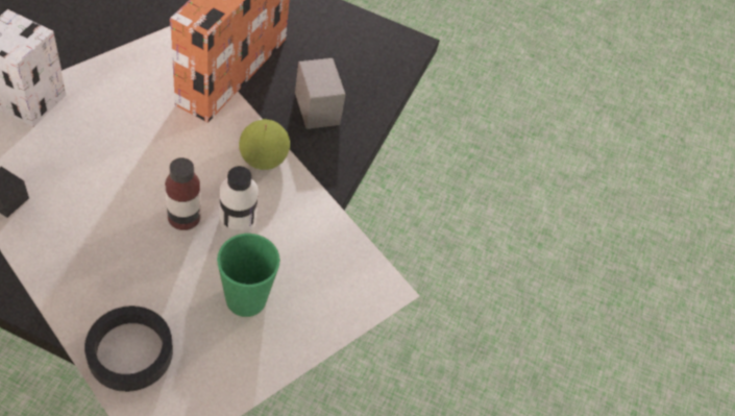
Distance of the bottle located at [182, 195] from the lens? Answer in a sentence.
From the viewpoint of this photo, the bottle located at [182, 195] is 105.6 cm away.
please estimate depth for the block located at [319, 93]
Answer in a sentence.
Measured from the camera, the block located at [319, 93] is 119.9 cm away.
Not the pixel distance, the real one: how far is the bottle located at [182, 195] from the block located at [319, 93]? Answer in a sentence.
The real-world distance between the bottle located at [182, 195] and the block located at [319, 93] is approximately 26.0 cm.
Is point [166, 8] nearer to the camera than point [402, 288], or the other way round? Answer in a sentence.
Weighing point [402, 288] against point [166, 8] for camera distance, the nearer is point [402, 288].
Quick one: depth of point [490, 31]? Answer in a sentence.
Point [490, 31] has a depth from the camera of 274.6 cm.
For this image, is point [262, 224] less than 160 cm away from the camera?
Yes
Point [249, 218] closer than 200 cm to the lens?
Yes
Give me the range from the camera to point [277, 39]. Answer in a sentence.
From the lens, point [277, 39] is about 131.3 cm away.
